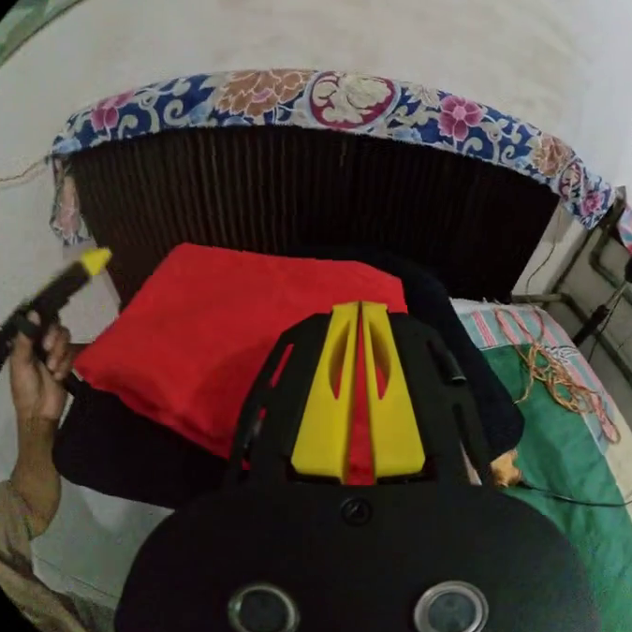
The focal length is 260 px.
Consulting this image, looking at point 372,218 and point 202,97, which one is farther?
point 372,218

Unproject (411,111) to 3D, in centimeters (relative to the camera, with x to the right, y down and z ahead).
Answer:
(19.7, -46.8, 45.8)

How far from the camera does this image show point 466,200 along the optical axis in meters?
0.606

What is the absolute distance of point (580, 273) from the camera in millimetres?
883

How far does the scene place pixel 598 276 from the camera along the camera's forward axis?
2.484 feet

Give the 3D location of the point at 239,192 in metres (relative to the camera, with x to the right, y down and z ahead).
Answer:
(-0.199, -0.300, 0.599)

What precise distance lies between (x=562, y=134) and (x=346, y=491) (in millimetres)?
1189

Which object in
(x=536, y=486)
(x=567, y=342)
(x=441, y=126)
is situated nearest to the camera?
(x=536, y=486)

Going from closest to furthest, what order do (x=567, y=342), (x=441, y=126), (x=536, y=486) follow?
(x=536, y=486) → (x=441, y=126) → (x=567, y=342)

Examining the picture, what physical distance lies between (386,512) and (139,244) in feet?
2.787

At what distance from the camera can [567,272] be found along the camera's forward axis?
97.2 cm

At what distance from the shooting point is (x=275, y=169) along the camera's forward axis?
0.568 m

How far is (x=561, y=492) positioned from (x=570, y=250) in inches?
48.15

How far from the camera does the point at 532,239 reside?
26.62 inches

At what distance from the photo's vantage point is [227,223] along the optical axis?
65.2 cm

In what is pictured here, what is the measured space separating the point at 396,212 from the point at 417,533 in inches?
28.02

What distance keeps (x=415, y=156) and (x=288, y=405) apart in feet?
2.197

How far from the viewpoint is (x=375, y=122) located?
0.478m

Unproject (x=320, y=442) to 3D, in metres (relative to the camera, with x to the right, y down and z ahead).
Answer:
(0.000, 0.034, 0.067)

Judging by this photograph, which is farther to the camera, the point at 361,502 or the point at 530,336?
the point at 530,336

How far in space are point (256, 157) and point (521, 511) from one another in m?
0.680

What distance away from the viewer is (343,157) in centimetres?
55.0

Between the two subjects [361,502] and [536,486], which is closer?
[361,502]
